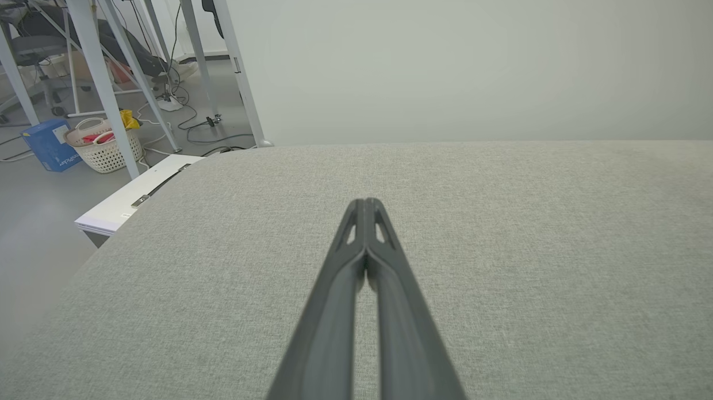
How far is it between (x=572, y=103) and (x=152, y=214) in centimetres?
80.1

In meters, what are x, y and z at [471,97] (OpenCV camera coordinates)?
(0.254, -0.227, 0.609)

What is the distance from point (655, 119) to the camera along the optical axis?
1.896 ft

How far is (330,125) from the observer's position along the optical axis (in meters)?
0.706

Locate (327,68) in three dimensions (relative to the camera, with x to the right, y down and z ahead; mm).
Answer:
(-64, -297, 614)

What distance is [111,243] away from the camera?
0.340 m

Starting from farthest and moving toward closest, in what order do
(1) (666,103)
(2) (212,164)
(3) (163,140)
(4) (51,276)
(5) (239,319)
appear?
(3) (163,140) → (4) (51,276) → (1) (666,103) → (2) (212,164) → (5) (239,319)

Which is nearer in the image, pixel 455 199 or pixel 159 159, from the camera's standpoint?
pixel 455 199

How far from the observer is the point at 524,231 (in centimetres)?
28.1

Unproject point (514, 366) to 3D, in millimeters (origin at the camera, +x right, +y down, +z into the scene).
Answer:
(110, 116, 197)

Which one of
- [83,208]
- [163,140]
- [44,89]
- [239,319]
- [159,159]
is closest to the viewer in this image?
[239,319]

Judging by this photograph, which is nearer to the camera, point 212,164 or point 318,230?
point 318,230

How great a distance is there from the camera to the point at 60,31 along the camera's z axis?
1.641 m

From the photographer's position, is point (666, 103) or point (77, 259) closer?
point (666, 103)

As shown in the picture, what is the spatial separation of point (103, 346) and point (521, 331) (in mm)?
335

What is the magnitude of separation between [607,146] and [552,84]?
0.706 feet

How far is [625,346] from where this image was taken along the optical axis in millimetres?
197

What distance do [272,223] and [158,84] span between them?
2.482m

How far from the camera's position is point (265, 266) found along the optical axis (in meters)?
0.275

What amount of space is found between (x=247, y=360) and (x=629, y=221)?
0.383m

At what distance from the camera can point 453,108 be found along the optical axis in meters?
0.630

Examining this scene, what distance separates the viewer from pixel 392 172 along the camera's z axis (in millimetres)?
380

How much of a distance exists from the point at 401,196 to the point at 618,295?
0.695ft
